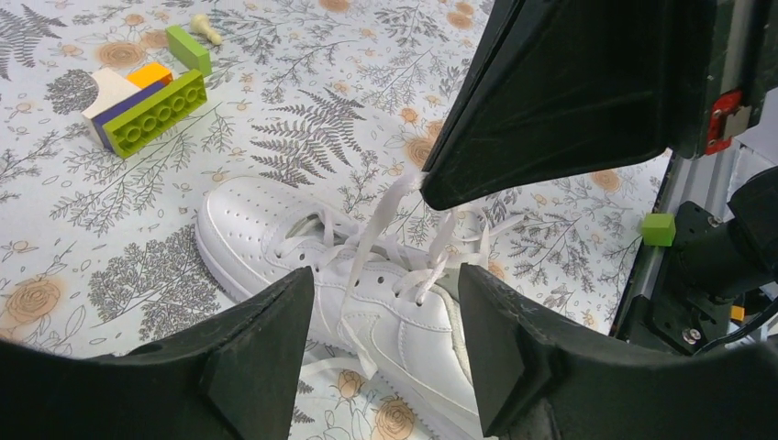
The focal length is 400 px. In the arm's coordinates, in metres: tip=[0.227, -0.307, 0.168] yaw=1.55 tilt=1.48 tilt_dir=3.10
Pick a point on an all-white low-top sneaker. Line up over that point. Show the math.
All-white low-top sneaker: at (384, 315)
Going straight down, the gripper lands at: (346, 351)
Gap right in the picture ≈ 0.015 m
Gap up in the picture ≈ 0.010 m
Picture right, in the arm's axes = (cos(yaw), sin(yaw)) = (cos(1.55), sin(1.55)) = (0.021, 1.000)
Picture up, in the arm's axes = (-sin(yaw), cos(yaw)) = (-1.000, 0.021)
Move = gap right · picture right + gap up · picture up = 0.015 · (0.021, 1.000) + 0.010 · (-1.000, 0.021) = (-0.010, 0.015) m
Target = tip + move = (0.227, -0.307) + (-0.010, 0.015) = (0.217, -0.292) m
Distance to move = √((-0.010)² + 0.015²) = 0.018 m
Lined up to begin with (within 0.02 m)? 0.018 < 0.02, so yes
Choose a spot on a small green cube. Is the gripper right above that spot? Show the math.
Small green cube: at (657, 229)
Going straight down, the gripper lands at: (346, 351)
Gap right in the picture ≈ 0.323 m
Gap up in the picture ≈ 0.159 m
Picture right, in the arm's axes = (cos(yaw), sin(yaw)) = (cos(1.55), sin(1.55)) = (0.021, 1.000)
Picture up, in the arm's axes = (-sin(yaw), cos(yaw)) = (-1.000, 0.021)
Move = gap right · picture right + gap up · picture up = 0.323 · (0.021, 1.000) + 0.159 · (-1.000, 0.021) = (-0.152, 0.326) m
Target = tip + move = (0.227, -0.307) + (-0.152, 0.326) = (0.075, 0.019) m
Distance to move = √((-0.152)² + 0.326²) = 0.360 m
Lined up (within 0.02 m)? 0.360 ≥ 0.02, so no
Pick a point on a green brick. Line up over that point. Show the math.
Green brick: at (133, 128)
Going straight down, the gripper lands at: (346, 351)
Gap right in the picture ≈ -0.180 m
Gap up in the picture ≈ 0.172 m
Picture right, in the arm's axes = (cos(yaw), sin(yaw)) = (cos(1.55), sin(1.55)) = (0.021, 1.000)
Picture up, in the arm's axes = (-sin(yaw), cos(yaw)) = (-1.000, 0.021)
Move = gap right · picture right + gap up · picture up = -0.180 · (0.021, 1.000) + 0.172 · (-1.000, 0.021) = (-0.176, -0.176) m
Target = tip + move = (0.227, -0.307) + (-0.176, -0.176) = (0.051, -0.483) m
Distance to move = √((-0.176)² + (-0.176)²) = 0.249 m
Lined up to begin with (within 0.02 m)? 0.249 ≥ 0.02, so no
